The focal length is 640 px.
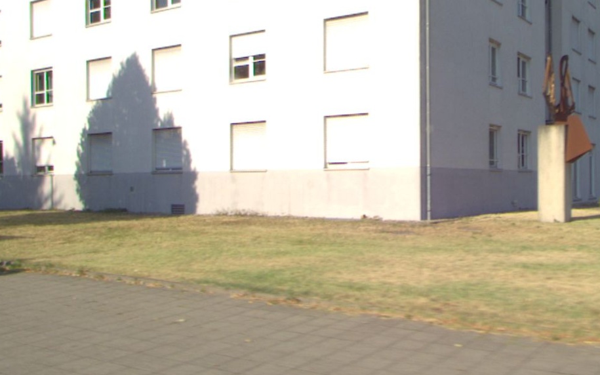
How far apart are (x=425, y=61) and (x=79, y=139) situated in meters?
15.1

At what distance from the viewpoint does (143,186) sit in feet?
77.8

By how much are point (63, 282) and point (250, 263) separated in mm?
2649

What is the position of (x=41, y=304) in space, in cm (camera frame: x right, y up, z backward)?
(-309, -136, -822)

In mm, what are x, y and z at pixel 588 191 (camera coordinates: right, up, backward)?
(14093, -170, -30074)

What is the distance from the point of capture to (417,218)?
16.7 metres

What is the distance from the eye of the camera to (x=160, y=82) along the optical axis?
23232mm

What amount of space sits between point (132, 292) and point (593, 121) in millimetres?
27921

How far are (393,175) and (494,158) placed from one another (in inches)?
228

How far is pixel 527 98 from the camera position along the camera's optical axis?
23122 millimetres

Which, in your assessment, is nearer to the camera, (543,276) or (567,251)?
(543,276)

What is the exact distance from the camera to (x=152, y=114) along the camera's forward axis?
2337cm

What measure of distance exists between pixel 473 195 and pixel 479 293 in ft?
41.6

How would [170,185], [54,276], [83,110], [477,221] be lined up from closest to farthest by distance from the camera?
[54,276] < [477,221] < [170,185] < [83,110]

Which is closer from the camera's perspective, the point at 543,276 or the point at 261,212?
the point at 543,276

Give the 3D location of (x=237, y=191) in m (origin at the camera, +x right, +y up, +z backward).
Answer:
(-1.93, -0.13, -20.82)

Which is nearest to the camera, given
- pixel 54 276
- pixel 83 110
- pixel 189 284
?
pixel 189 284

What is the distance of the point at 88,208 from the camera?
2506 centimetres

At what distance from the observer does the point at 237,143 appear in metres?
20.9

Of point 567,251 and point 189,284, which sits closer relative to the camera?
point 189,284

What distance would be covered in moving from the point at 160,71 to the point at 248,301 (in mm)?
16802

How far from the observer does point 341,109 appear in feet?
59.8

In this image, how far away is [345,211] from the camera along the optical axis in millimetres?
18149
